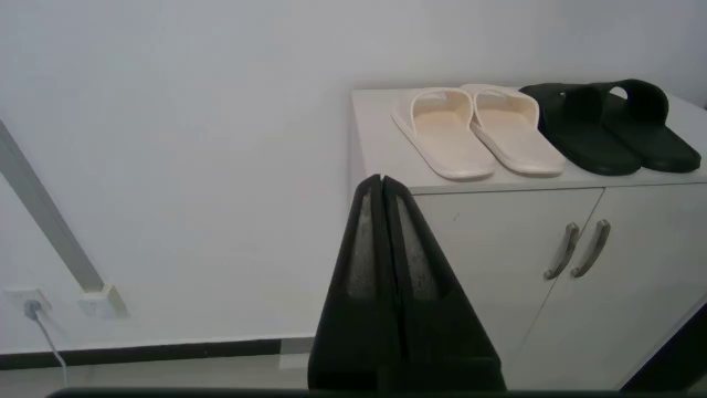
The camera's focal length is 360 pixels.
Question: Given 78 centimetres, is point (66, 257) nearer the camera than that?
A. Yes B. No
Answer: A. Yes

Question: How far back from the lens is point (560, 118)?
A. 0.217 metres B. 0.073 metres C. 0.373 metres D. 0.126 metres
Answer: C. 0.373 metres

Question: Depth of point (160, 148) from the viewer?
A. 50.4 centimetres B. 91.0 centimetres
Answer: A. 50.4 centimetres

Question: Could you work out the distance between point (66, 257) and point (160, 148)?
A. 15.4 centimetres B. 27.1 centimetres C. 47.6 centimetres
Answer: B. 27.1 centimetres

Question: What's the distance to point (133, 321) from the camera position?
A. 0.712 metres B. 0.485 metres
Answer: A. 0.712 metres

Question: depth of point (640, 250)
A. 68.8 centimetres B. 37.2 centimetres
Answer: B. 37.2 centimetres

